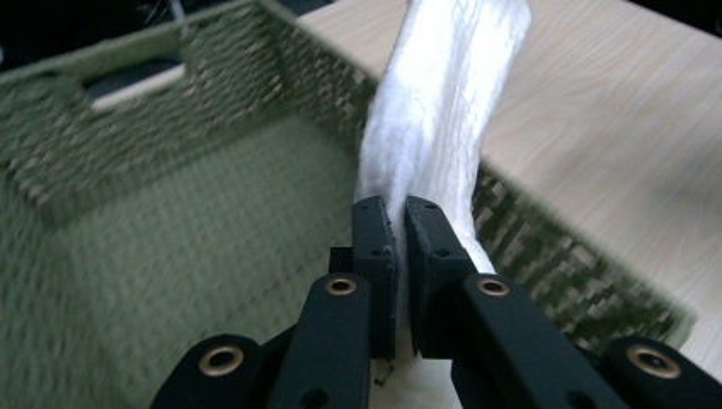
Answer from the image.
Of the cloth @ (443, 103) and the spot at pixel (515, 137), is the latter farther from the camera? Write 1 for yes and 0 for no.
1
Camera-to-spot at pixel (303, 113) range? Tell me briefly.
Estimated at 15.7 inches.
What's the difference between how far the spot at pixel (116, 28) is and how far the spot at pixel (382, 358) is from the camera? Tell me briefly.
Roughly 47.3 inches.
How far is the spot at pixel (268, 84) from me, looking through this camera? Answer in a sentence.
I'd say 15.6 inches.
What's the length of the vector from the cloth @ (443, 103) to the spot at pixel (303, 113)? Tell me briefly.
About 11.0 inches apart.
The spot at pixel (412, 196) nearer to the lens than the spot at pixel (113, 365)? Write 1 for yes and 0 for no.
1
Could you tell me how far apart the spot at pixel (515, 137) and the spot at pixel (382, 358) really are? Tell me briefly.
Looks like 14.5 inches.
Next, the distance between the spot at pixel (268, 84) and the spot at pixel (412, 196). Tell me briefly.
Roughly 13.0 inches.
